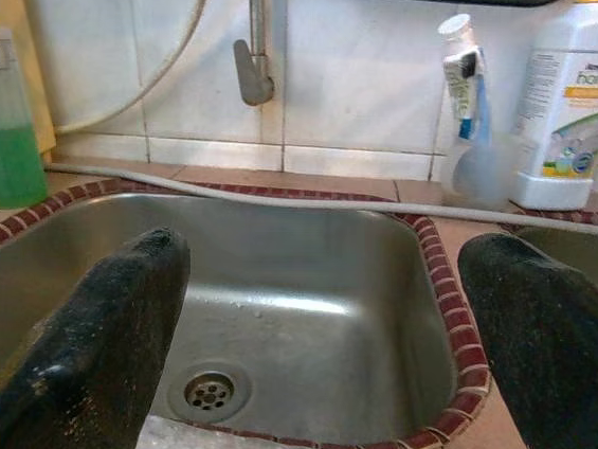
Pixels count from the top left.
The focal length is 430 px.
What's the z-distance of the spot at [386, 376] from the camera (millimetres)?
That's 435 mm.
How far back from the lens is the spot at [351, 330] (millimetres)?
I'd say 508 mm.
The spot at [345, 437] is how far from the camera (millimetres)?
Somewhere near 394 mm.
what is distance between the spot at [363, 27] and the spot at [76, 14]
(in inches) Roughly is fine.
About 14 in, straight-line.
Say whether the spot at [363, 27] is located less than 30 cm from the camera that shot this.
no
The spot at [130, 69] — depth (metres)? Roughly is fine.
0.54 m.
